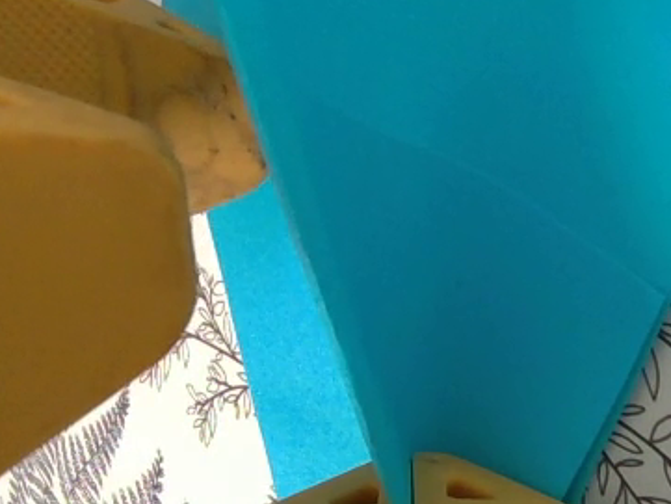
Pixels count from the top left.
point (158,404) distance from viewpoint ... 15 cm
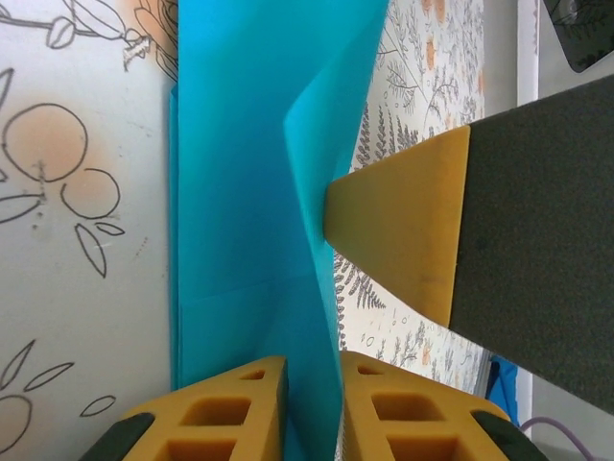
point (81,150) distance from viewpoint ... 6 cm
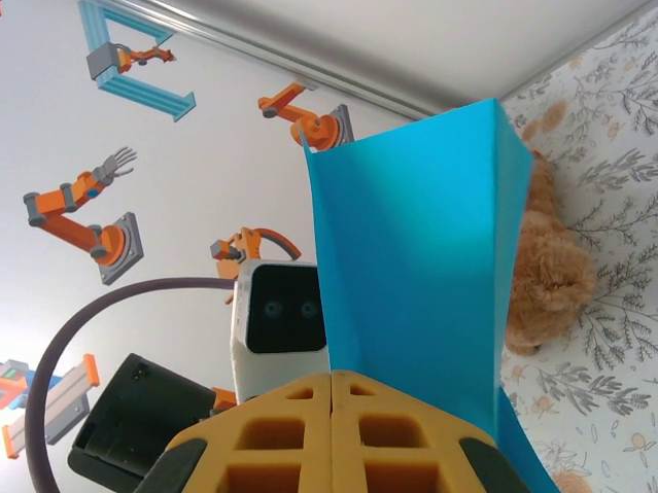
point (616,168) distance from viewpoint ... 37 cm
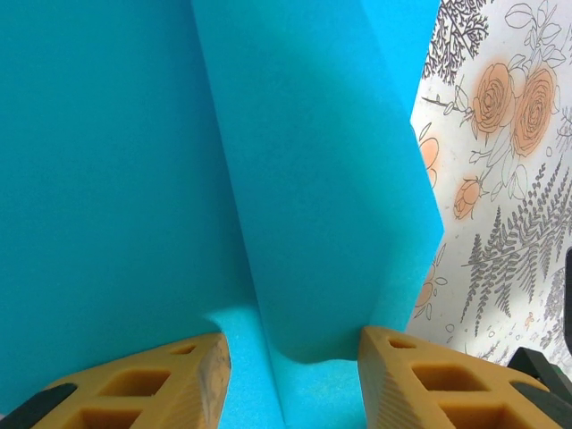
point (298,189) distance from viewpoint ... 8 cm
